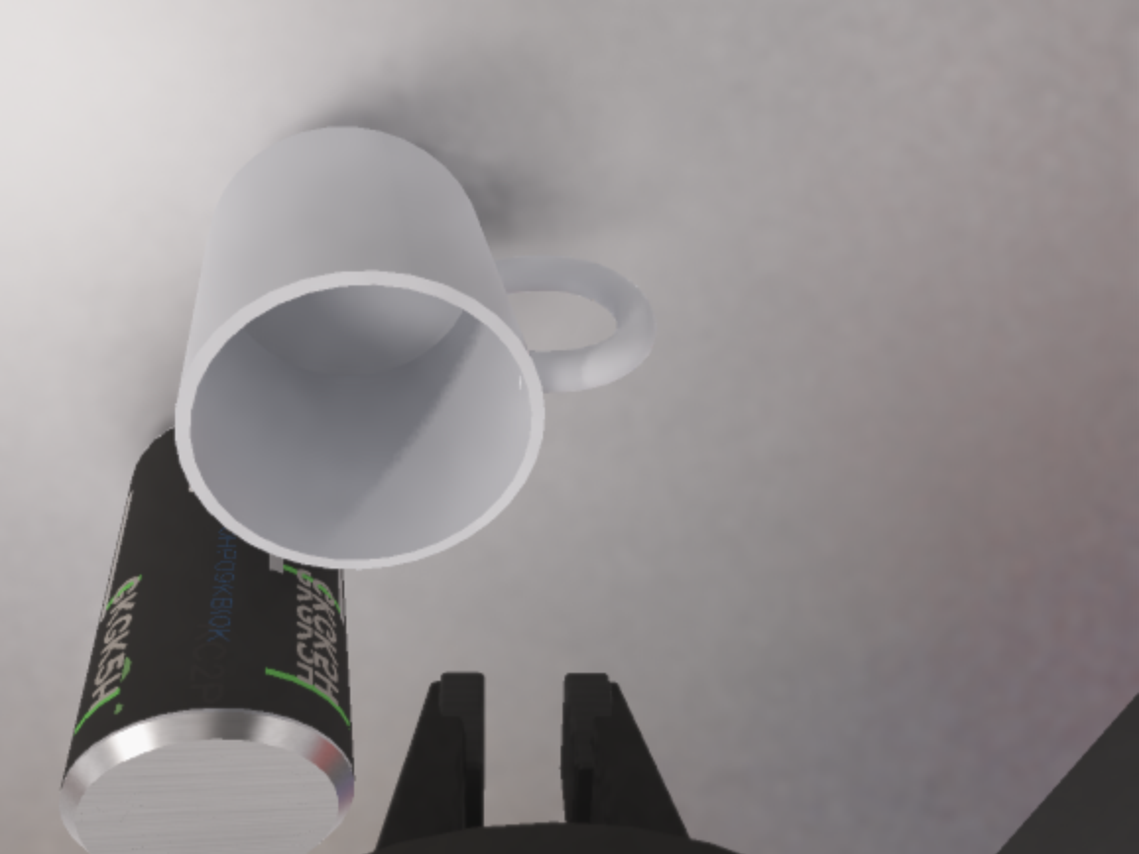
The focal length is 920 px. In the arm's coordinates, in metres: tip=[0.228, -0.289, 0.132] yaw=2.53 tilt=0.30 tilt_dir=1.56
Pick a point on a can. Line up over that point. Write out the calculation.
Can: at (207, 697)
Going straight down, the gripper lands at: (412, 245)
Offset right in the image: about -0.057 m
Offset up in the image: about -0.052 m
Image right, in the arm's axes = (cos(yaw), sin(yaw)) = (cos(2.53), sin(2.53)) = (-0.819, 0.574)
Image up, in the arm's axes = (-sin(yaw), cos(yaw)) = (-0.574, -0.819)
Move = offset right * image right + offset up * image up = -0.057 * (-0.819, 0.574) + (-0.052) * (-0.574, -0.819) = (0.077, 0.010) m
Target = tip + move = (0.228, -0.289) + (0.077, 0.010) = (0.305, -0.279) m
Length of the move = sqrt(0.077^2 + 0.010^2) = 0.078 m
Lined up before the move (within 0.02 m)? 0.078 >= 0.02, so no
